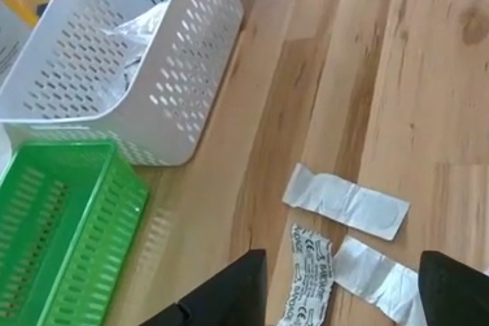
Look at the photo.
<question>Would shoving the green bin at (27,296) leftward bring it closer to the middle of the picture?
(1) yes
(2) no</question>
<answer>(2) no</answer>
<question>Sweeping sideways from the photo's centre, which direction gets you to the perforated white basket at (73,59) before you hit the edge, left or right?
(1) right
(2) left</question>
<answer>(2) left</answer>
